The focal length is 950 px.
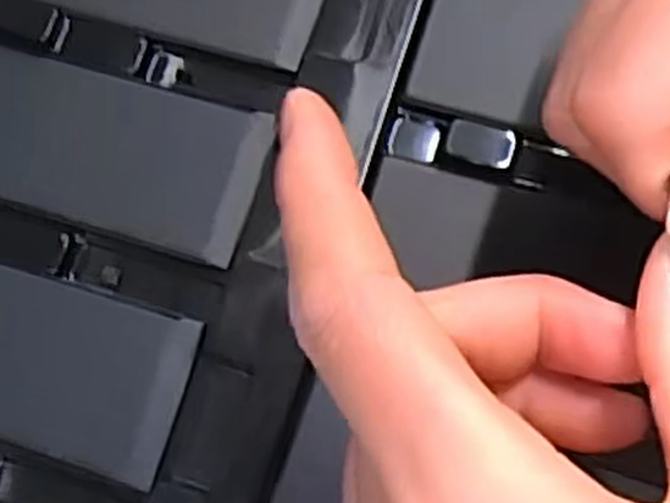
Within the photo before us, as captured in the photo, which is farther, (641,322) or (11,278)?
(11,278)

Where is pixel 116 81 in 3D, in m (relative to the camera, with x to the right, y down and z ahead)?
(-0.060, -0.047, 0.259)

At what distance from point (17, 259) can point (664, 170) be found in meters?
0.165

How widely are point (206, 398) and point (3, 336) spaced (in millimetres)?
56

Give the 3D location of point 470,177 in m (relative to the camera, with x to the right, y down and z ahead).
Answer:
(0.035, -0.019, 0.248)

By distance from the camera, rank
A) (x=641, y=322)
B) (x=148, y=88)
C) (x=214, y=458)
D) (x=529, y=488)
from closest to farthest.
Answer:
(x=529, y=488) → (x=641, y=322) → (x=214, y=458) → (x=148, y=88)

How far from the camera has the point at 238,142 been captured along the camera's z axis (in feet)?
0.829

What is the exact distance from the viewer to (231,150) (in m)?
0.252

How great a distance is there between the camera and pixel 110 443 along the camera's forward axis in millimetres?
236

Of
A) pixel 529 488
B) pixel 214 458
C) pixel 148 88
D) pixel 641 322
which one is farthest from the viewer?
pixel 148 88

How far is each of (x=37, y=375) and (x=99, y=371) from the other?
0.016 m

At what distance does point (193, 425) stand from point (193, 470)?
0.011 m

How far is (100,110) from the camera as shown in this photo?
258 mm

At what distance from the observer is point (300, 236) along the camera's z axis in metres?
0.150

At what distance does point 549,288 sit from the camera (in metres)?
0.173

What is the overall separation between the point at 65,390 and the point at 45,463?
19 millimetres

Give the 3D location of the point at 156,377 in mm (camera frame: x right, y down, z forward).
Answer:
(-45, 32, 240)

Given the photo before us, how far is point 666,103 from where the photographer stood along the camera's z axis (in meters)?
0.153

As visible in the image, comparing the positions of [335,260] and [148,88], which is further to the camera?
[148,88]

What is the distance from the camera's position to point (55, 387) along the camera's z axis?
0.240 m

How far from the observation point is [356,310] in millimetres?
139

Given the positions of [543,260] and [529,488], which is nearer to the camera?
[529,488]
